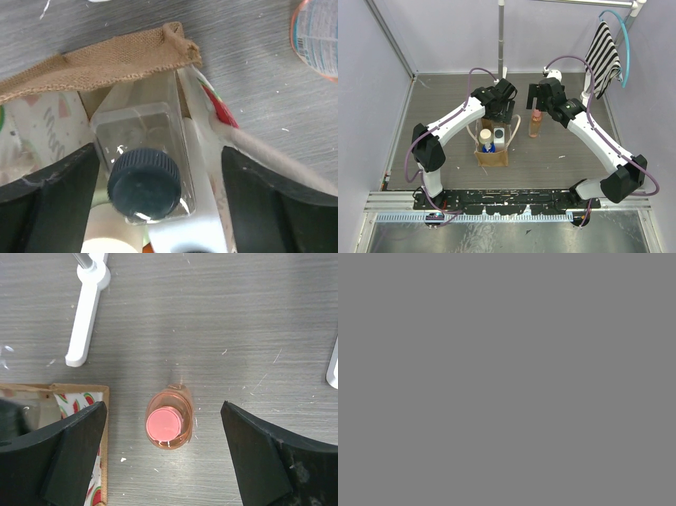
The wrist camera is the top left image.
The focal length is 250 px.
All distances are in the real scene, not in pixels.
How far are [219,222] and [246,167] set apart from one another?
62mm

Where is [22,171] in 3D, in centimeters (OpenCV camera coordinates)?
(-9.4, 2.9, 16.0)

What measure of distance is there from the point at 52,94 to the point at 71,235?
14.9 centimetres

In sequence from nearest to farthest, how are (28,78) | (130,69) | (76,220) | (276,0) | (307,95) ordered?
(76,220), (130,69), (28,78), (276,0), (307,95)

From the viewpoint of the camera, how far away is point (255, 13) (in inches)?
9.94

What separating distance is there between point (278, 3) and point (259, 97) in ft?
0.32

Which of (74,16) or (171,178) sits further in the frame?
(74,16)

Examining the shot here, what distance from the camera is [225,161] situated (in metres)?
0.14

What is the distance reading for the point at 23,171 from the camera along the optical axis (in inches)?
6.34

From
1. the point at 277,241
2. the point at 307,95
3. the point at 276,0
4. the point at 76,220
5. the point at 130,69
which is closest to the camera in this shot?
the point at 277,241

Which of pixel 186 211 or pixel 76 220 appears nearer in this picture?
pixel 76 220

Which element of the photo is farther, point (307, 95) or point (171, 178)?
point (307, 95)

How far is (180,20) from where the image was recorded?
25.4cm

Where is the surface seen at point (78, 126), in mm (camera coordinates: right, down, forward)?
(-95, -1, 264)

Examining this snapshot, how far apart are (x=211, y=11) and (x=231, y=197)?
7.68 inches

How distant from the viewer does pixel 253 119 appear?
0.30 m

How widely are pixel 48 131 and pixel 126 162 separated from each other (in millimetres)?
121

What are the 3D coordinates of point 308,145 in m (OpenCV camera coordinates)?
(0.174, 0.023, 0.318)

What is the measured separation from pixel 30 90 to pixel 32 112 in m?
0.07

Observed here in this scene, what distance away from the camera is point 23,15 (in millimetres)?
247

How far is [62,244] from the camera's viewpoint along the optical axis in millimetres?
94

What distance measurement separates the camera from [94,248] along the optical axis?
16.3 centimetres

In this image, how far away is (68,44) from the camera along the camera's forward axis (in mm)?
260
